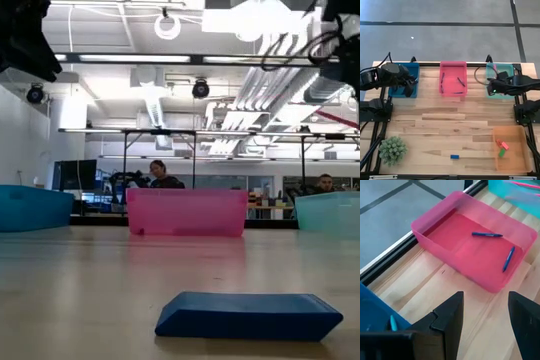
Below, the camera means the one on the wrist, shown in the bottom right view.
How far sideways must you move the gripper to be aligned with the pink bin near [438, 222]?

Left: 4.4 inches.

What is the remaining forward travel for the fingers to reach the pink bin near [438, 222]?

14.8 inches.

